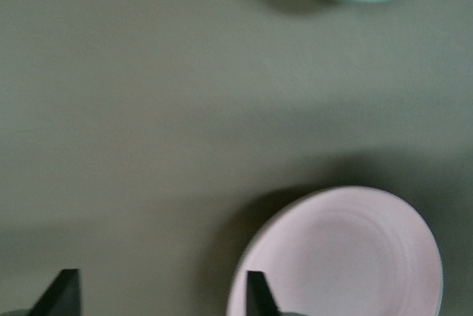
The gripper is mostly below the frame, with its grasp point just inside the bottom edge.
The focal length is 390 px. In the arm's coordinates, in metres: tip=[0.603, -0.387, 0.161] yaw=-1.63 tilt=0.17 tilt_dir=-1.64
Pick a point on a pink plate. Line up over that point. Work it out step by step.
Pink plate: pixel (347, 256)
Spot straight below the gripper: (142, 215)
Gap right in the image ~ 0.176 m
Gap up in the image ~ -0.043 m
Image right, in the arm's axes = (cos(yaw), sin(yaw)) = (cos(-1.63), sin(-1.63)) = (-0.059, -0.998)
Image up, in the arm's axes = (-sin(yaw), cos(yaw)) = (0.998, -0.059)
Move = gap right * image right + gap up * image up = 0.176 * (-0.059, -0.998) + (-0.043) * (0.998, -0.059) = (-0.053, -0.173) m
Goal = tip + move = (0.603, -0.387) + (-0.053, -0.173) = (0.550, -0.560) m
Distance to move = sqrt((-0.053)**2 + (-0.173)**2) = 0.181 m
Lined up before moving (within 0.02 m)? 0.181 >= 0.02, so no
